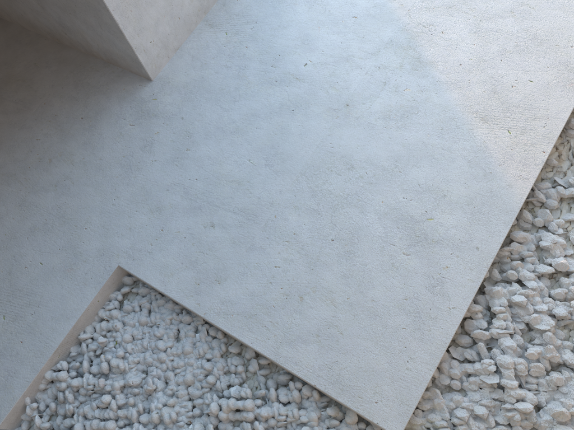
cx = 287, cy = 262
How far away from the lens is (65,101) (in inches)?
90.7

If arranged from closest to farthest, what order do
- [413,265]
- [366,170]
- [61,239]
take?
[413,265]
[366,170]
[61,239]

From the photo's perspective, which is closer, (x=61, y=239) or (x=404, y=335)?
(x=404, y=335)

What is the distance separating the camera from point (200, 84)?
86.0 inches

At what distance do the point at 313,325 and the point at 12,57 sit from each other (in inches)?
82.6

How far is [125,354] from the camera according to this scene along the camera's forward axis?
1.85m

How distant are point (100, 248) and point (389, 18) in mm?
1551

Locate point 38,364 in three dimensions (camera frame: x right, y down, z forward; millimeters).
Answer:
(-910, 375, 1811)

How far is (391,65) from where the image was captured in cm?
203

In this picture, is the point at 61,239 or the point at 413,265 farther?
the point at 61,239

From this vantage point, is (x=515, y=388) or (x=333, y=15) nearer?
(x=515, y=388)

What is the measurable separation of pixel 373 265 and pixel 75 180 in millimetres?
1312

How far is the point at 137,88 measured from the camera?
88.5 inches

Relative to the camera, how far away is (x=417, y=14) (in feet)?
6.91

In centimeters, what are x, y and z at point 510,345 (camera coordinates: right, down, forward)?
(71, 26, 157)

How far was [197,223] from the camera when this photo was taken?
6.28 feet

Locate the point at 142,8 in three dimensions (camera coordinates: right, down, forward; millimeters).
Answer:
(-591, -1036, 2020)

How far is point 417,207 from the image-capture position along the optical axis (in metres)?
1.77

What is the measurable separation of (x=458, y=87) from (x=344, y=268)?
0.87m

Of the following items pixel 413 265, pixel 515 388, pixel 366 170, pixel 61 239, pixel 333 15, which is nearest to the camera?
pixel 515 388

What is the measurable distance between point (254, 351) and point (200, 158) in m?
0.82

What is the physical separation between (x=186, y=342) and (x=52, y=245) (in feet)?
2.33

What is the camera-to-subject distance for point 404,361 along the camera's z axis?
157cm
